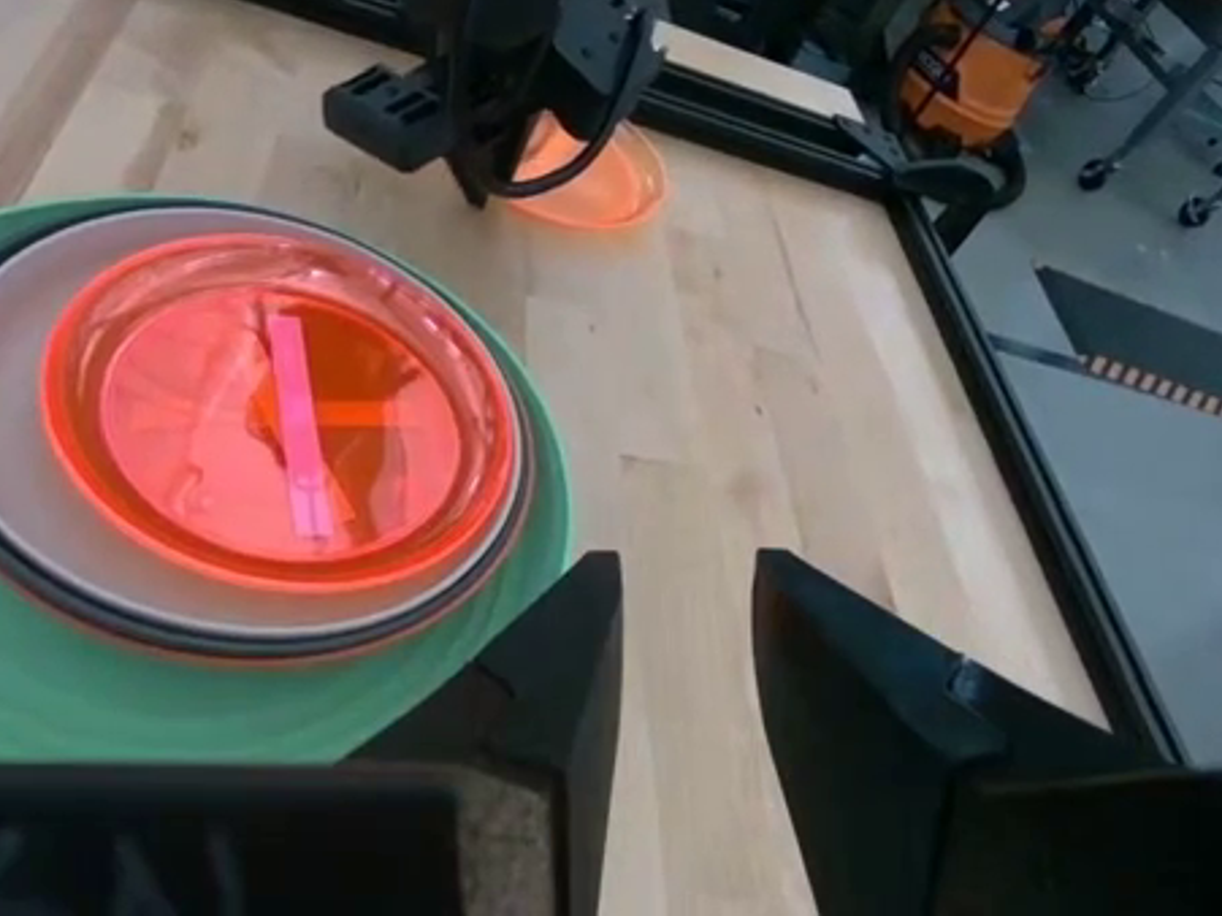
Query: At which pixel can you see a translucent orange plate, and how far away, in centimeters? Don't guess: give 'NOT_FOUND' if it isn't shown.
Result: <285, 418>, 31cm
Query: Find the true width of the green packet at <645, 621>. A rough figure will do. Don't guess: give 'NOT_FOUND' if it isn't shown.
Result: NOT_FOUND
